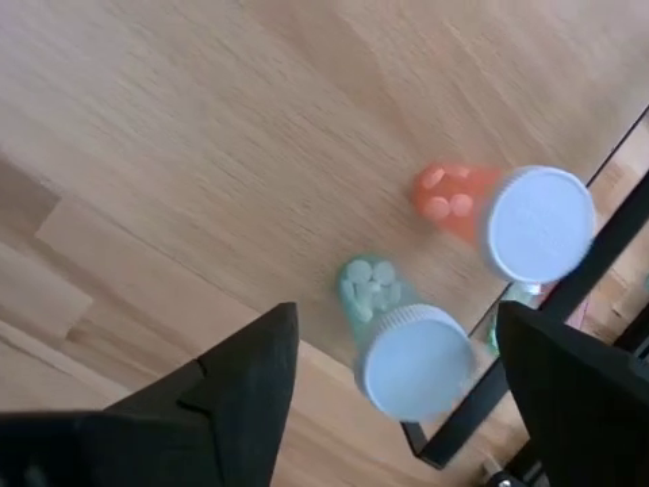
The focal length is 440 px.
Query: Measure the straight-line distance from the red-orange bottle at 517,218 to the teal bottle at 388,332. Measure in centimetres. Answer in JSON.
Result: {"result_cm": 3.6}
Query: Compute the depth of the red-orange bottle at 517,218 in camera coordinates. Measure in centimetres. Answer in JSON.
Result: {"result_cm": 8.8}
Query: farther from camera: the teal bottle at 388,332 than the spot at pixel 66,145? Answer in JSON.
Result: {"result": false}
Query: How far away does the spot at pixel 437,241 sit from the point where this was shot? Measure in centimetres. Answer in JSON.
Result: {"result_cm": 15.1}
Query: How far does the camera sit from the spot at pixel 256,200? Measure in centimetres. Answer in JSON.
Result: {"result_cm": 14.2}
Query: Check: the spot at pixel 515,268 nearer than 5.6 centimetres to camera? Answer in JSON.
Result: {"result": false}
